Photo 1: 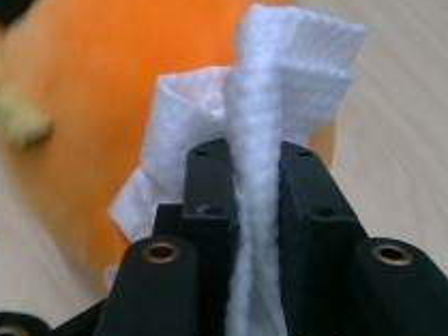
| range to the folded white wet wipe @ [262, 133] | 90 mm |
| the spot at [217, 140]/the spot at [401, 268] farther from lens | the spot at [217, 140] |
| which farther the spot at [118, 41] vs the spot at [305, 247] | the spot at [118, 41] |
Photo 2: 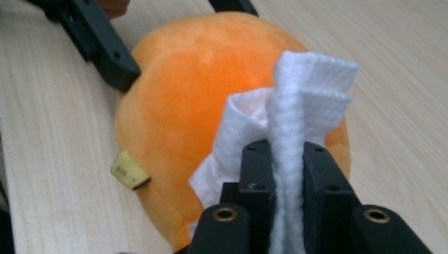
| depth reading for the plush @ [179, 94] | 122 mm |
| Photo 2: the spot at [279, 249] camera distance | 77 mm |
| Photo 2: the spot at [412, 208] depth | 206 mm |
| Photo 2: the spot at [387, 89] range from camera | 292 mm |
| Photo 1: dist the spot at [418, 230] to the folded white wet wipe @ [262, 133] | 164 mm |
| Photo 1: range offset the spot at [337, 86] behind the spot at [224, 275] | 43 mm |
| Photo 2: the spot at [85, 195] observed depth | 190 mm |
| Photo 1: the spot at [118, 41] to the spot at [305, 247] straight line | 83 mm |
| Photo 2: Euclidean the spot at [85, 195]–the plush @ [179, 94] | 109 mm |
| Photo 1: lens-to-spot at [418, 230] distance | 226 mm |
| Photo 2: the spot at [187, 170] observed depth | 117 mm |
